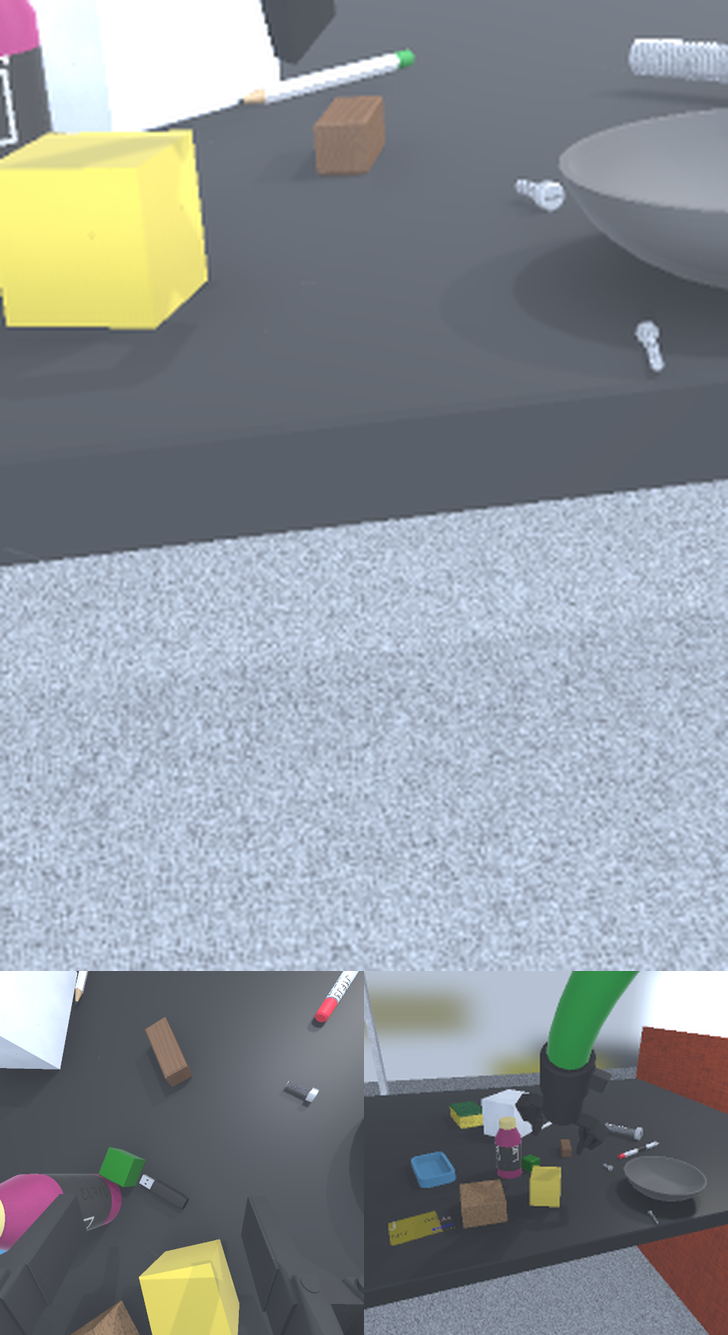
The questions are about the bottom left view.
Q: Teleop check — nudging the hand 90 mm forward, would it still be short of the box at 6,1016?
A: Yes.
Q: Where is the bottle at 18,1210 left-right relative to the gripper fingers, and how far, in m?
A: Left 0.079 m.
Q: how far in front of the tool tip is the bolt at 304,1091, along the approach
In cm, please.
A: 8.7 cm.
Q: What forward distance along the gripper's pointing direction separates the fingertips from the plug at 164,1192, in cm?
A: 6.5 cm.
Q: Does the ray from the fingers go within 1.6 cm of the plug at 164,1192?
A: No.
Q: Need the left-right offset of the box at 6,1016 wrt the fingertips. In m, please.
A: Left 0.137 m.
